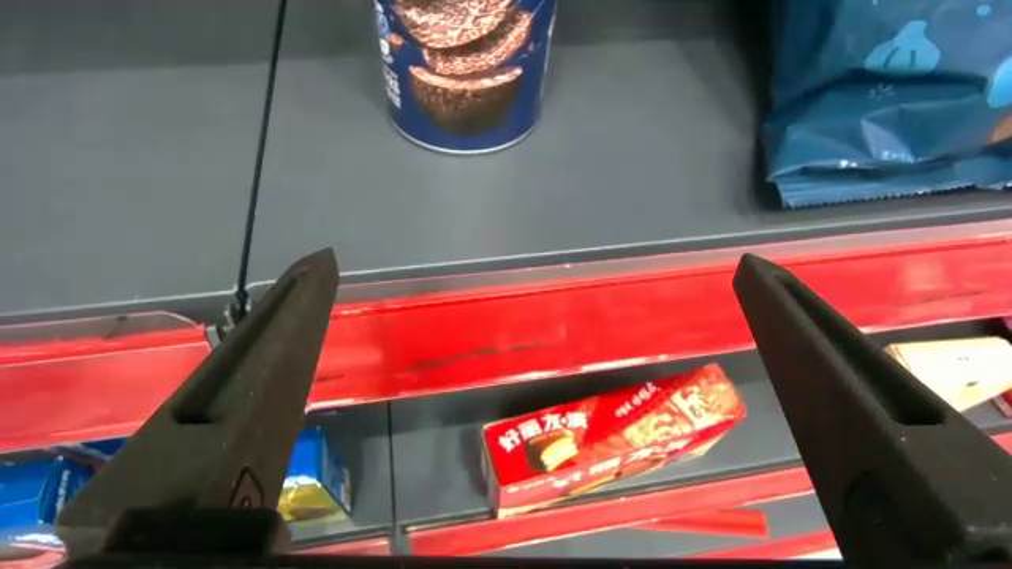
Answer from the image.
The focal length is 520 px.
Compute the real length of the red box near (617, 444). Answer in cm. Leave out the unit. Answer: 23.8
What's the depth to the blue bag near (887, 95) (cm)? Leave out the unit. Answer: 17.9
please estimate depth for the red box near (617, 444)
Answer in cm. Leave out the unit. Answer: 45.3
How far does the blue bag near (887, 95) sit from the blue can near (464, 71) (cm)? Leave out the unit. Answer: 15.0
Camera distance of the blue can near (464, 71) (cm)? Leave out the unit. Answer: 19.0
